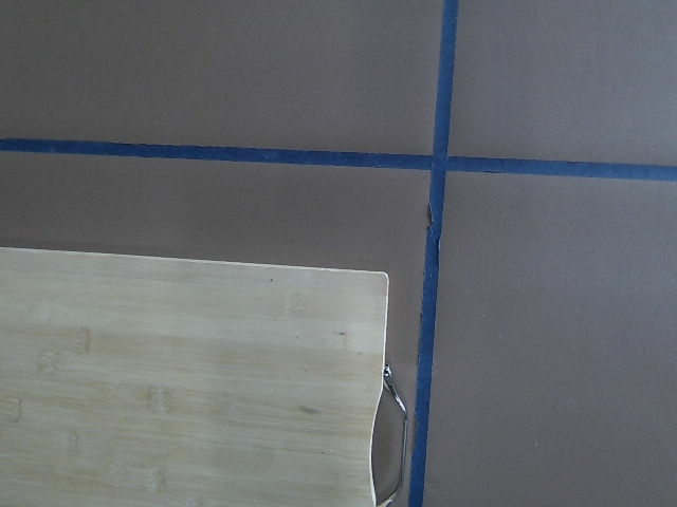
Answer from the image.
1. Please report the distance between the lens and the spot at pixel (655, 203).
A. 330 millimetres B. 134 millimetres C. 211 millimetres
A.
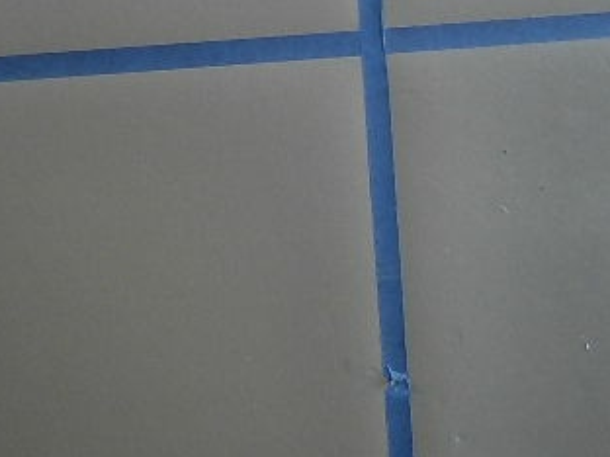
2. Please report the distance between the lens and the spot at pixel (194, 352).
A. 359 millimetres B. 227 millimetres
A.
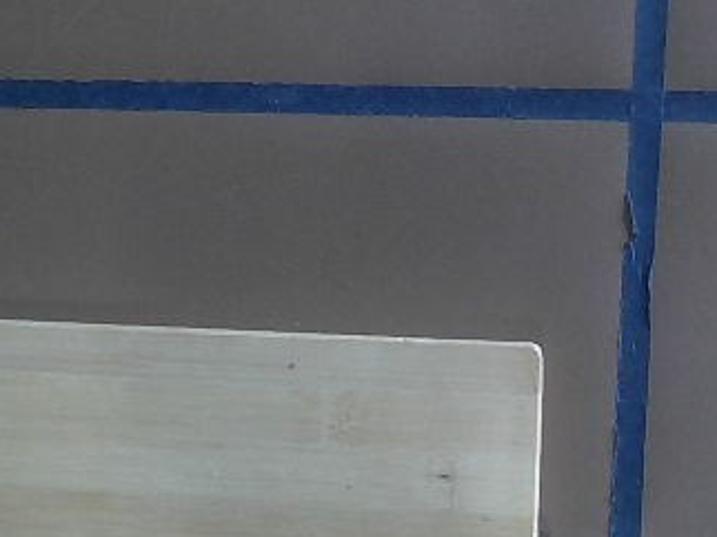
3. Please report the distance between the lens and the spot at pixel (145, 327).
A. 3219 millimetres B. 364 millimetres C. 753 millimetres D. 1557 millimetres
B.
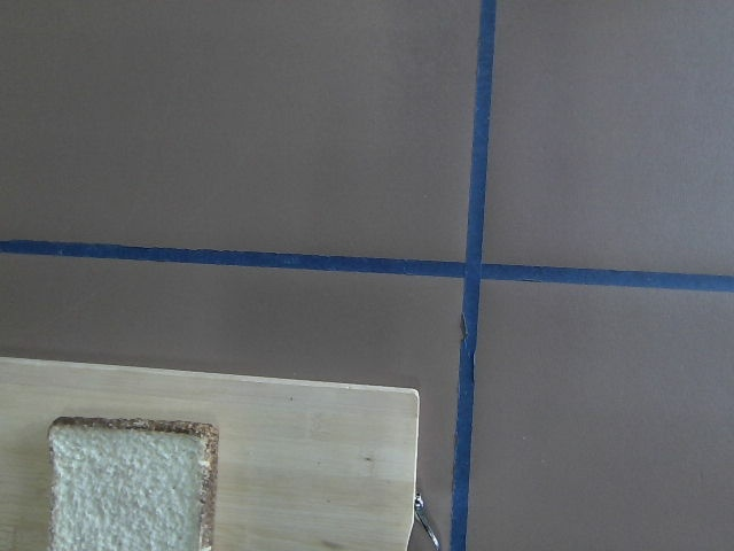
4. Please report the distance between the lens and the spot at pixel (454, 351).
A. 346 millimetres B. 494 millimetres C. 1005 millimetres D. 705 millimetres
A.
